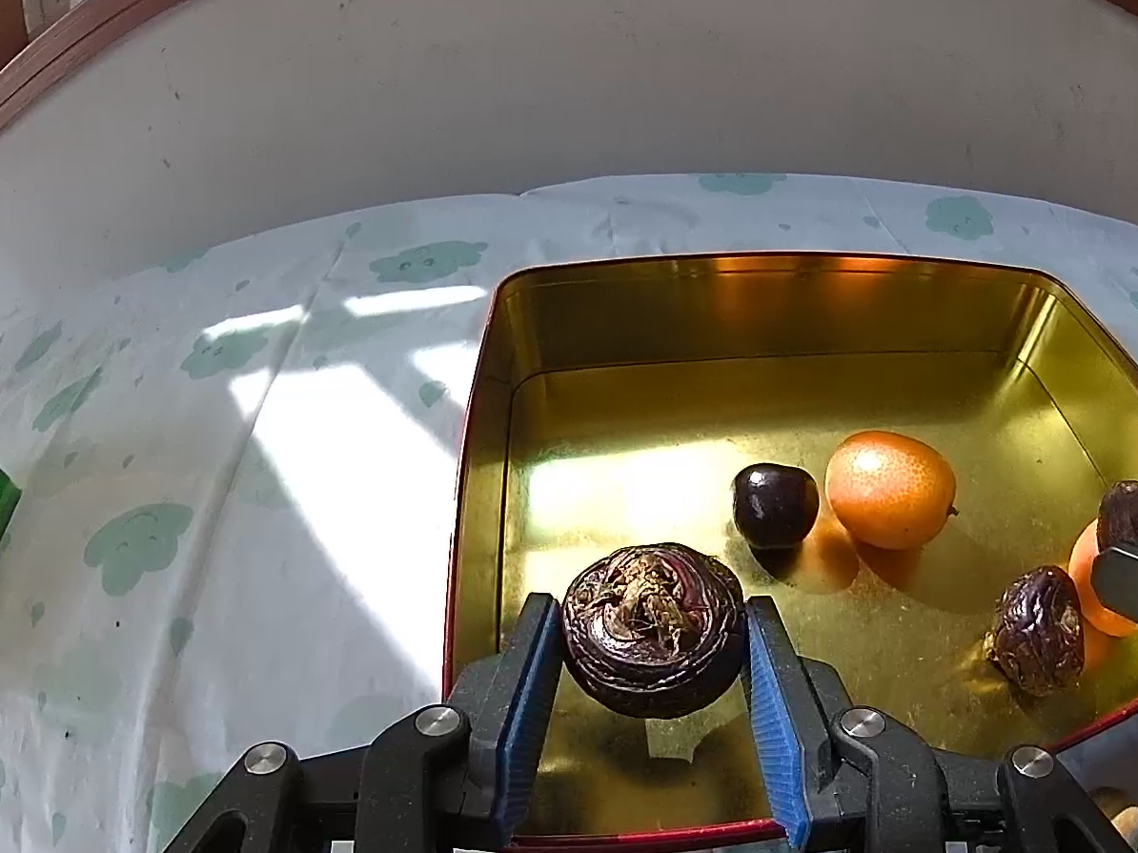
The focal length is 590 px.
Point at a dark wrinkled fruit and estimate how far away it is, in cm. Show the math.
Location: (657, 614)
Edge pixels: (565, 633), (745, 628)
Size in the image = √((745 - 565)² + (633 - 628)²) = 180 px
Actual size ≈ 3.4 cm
Depth = focal length · actual size / size in the image = 590 · 3.4 / 180 = 11.1 cm
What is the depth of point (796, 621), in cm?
16.1
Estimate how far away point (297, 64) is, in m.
0.350
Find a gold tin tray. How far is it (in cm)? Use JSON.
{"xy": [625, 382], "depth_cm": 22.6}
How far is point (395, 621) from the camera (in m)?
0.160
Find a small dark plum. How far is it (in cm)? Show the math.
Location: (774, 497)
Edge pixels: (733, 506), (819, 506)
Size in the image = 819 - 733 = 86 px
Actual size ≈ 2.6 cm
Depth = focal length · actual size / size in the image = 590 · 2.6 / 86 = 17.8 cm
